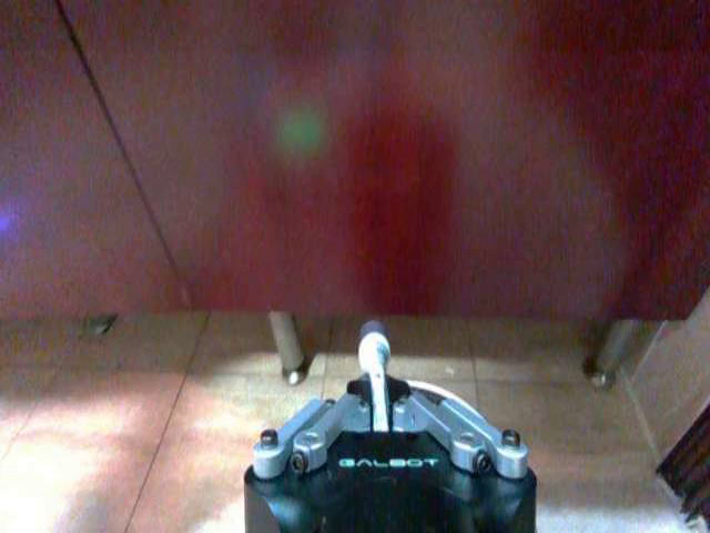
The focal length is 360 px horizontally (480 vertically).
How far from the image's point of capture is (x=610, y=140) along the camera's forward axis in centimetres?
39.9

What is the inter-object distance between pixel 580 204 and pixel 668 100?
4.40 inches

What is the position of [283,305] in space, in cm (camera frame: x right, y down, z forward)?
(-12.0, 3.6, 59.0)

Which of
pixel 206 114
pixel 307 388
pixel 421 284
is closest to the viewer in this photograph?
pixel 206 114

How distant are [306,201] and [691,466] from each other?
640 mm

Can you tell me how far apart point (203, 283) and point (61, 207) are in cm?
20.4

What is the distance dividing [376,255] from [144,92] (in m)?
0.319

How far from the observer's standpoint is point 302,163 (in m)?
0.444

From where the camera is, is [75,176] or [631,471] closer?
[75,176]

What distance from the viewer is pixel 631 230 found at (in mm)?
460

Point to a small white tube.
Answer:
(374, 334)

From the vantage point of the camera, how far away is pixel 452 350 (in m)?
0.777

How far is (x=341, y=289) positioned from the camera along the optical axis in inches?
21.90

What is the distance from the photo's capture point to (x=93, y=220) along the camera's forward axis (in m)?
0.519

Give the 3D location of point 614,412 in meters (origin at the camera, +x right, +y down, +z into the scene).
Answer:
(0.482, 0.191, 0.675)

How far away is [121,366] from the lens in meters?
0.814

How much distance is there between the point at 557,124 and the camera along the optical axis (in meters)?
0.394

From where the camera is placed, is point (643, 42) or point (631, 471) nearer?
point (643, 42)
